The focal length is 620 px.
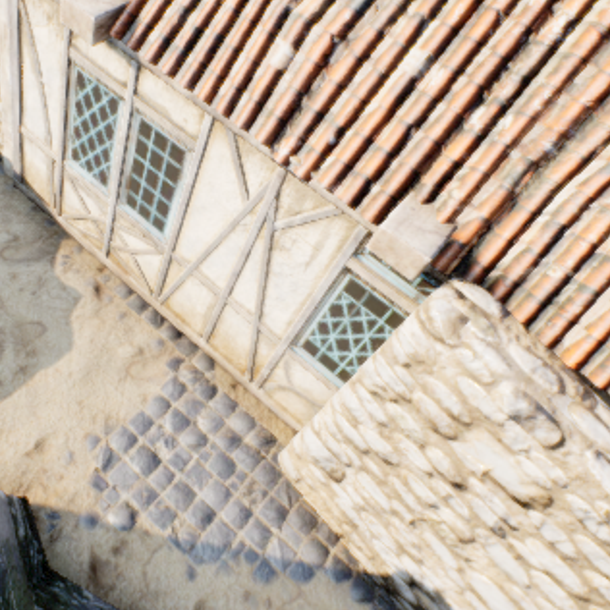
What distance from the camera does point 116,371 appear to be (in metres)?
6.23

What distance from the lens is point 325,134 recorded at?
14.3 feet

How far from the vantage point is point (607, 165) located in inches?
164

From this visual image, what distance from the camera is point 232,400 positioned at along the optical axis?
6.56 m

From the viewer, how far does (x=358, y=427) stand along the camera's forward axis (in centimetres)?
514

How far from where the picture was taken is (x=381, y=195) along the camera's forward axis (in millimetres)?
4297

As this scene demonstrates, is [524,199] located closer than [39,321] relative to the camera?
Yes

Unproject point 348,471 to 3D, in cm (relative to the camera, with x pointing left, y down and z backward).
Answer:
(-30, 139, -555)

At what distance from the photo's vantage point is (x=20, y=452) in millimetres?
5464

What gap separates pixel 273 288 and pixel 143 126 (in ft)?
5.96

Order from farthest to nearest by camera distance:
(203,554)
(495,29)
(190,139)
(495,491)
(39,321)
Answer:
1. (39,321)
2. (203,554)
3. (190,139)
4. (495,491)
5. (495,29)

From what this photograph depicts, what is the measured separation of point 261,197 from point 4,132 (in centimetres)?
364

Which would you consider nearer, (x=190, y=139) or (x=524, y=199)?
(x=524, y=199)

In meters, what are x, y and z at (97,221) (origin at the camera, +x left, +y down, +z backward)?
(2.27, -0.92, -6.38)

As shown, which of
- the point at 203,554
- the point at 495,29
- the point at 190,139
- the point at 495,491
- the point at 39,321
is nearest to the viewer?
the point at 495,29

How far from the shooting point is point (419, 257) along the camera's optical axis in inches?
160

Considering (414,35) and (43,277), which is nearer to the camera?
(414,35)

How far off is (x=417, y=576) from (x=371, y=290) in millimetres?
2497

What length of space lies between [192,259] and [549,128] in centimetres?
318

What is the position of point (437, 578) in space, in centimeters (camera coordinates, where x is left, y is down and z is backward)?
(-97, 215, -545)

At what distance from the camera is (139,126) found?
5.12 metres

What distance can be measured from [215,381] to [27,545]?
244 cm

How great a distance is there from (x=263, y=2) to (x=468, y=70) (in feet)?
4.89
